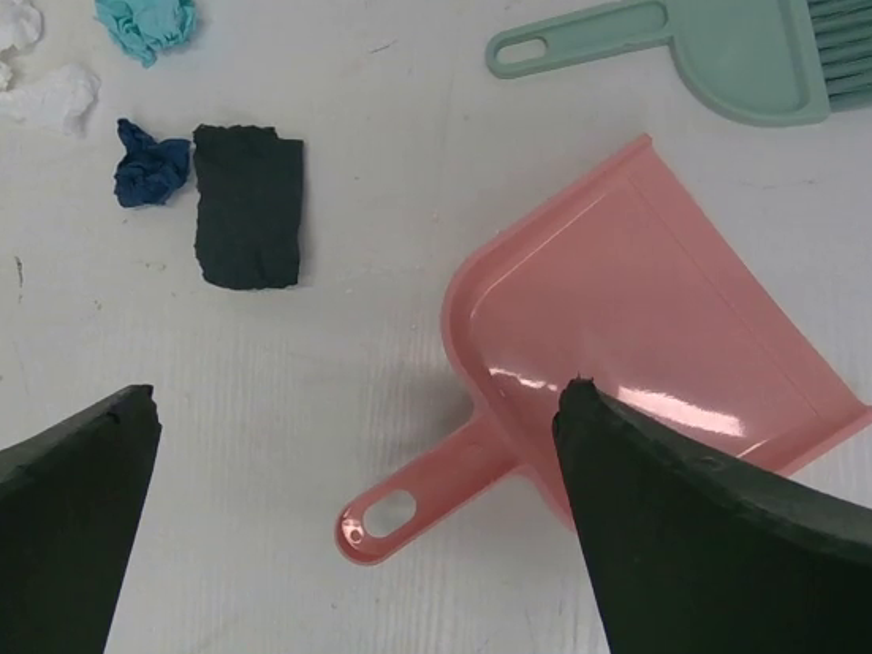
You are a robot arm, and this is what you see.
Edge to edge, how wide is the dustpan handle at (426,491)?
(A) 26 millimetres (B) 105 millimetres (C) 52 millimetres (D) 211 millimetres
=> (A)
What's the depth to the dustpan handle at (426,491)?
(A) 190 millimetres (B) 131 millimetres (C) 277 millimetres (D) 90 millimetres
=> (C)
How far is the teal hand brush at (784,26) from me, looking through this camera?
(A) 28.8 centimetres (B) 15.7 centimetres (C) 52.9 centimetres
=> (A)
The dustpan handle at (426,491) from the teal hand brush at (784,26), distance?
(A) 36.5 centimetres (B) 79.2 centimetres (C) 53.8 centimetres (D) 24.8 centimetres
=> (D)
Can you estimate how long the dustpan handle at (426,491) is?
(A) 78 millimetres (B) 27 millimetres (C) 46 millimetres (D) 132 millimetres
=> (A)
